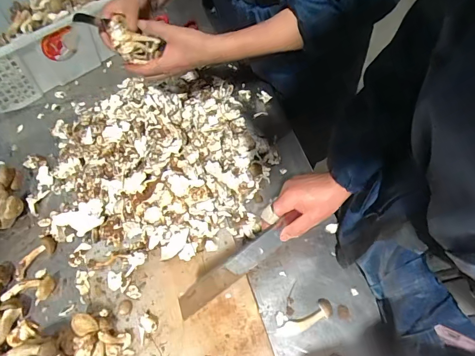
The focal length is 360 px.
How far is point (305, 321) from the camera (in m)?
0.54
